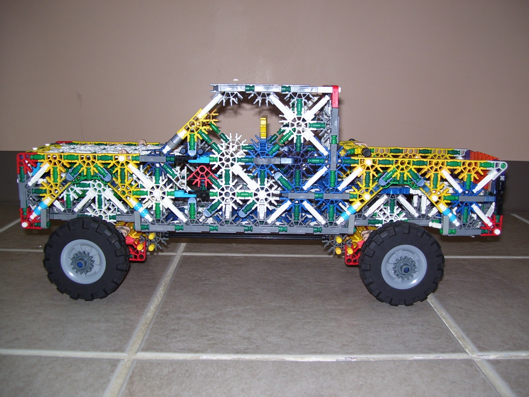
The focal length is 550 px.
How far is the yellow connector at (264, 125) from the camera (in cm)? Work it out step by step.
Edge pixels: (264, 115), (262, 138)
True size: about 2.7 cm
Size in pixels = sqrt((264 - 262)^2 + (138 - 115)^2) = 23 px
Depth = focal length * true size / size in pixels = 550 * 2.7 / 23 = 64.6 cm
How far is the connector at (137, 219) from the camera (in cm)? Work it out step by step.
Edge pixels: (136, 211), (137, 231)
True size: about 2.2 cm
Size in pixels = sqrt((137 - 136)^2 + (231 - 211)^2) = 20 px
Depth = focal length * true size / size in pixels = 550 * 2.2 / 20 = 60.5 cm
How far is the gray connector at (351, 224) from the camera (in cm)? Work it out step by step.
Edge pixels: (351, 214), (350, 234)
True size: about 2.2 cm
Size in pixels = sqrt((351 - 350)^2 + (234 - 214)^2) = 20 px
Depth = focal length * true size / size in pixels = 550 * 2.2 / 20 = 60.5 cm
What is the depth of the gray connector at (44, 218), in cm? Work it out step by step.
Edge pixels: (43, 209), (45, 228)
True size: about 2.2 cm
Size in pixels = sqrt((45 - 43)^2 + (228 - 209)^2) = 19 px
Depth = focal length * true size / size in pixels = 550 * 2.2 / 19 = 63.7 cm
